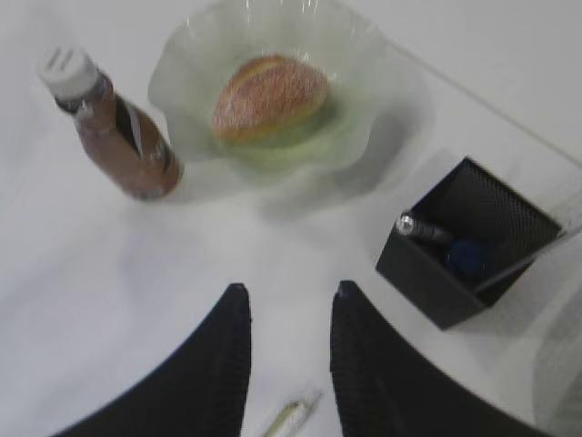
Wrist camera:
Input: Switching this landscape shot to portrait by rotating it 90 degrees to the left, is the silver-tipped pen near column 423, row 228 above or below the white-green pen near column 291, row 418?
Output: Above.
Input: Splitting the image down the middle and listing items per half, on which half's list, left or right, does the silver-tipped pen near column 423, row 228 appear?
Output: Right.
